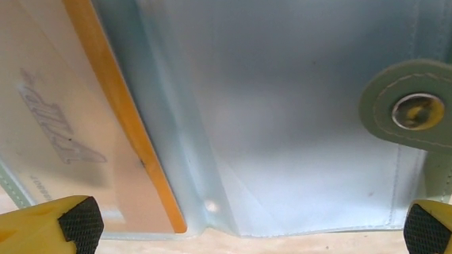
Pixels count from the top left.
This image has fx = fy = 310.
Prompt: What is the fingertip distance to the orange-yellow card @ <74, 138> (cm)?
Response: 6.2

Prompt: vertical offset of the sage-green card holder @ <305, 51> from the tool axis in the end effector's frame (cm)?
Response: up: 4.8

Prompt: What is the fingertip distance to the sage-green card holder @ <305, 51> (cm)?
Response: 5.0

